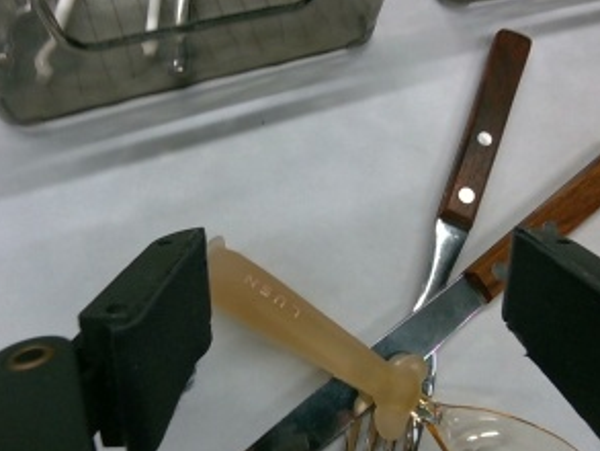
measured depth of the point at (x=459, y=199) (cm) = 16.0
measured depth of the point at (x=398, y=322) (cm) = 14.4
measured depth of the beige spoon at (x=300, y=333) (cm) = 13.5
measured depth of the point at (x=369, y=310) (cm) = 15.2
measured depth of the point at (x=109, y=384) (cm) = 6.6
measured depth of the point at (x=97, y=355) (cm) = 6.6
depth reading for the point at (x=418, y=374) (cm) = 13.8
